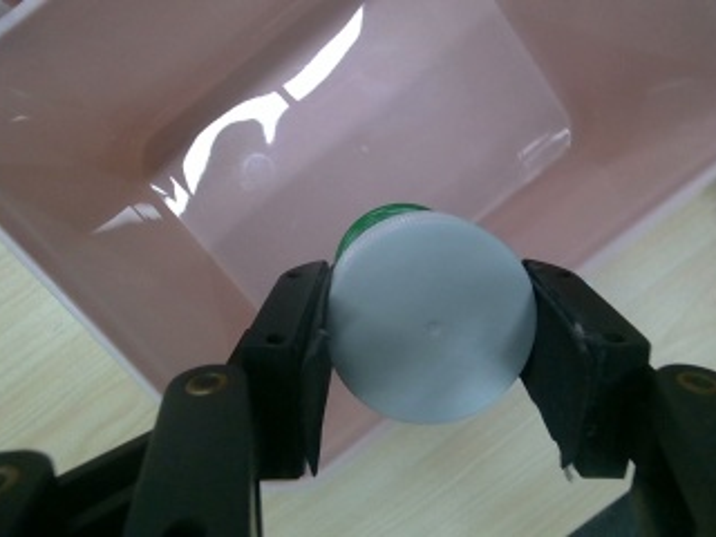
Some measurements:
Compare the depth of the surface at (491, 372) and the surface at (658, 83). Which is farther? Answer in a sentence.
As for the surface at (491, 372) and the surface at (658, 83), the farther away is the surface at (658, 83).
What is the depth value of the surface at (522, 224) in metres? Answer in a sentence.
From the look of it, the surface at (522, 224) is 0.239 metres from the camera.
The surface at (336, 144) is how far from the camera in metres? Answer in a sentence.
The scene depth at the surface at (336, 144) is 0.260 metres.
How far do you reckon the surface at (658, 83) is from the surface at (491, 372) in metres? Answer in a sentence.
Measured in 3D, the distance from the surface at (658, 83) to the surface at (491, 372) is 0.166 metres.
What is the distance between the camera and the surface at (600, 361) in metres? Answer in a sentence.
In this image, the depth of the surface at (600, 361) is roughly 0.071 metres.
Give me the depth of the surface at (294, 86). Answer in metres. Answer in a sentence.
The surface at (294, 86) is at a depth of 0.254 metres.
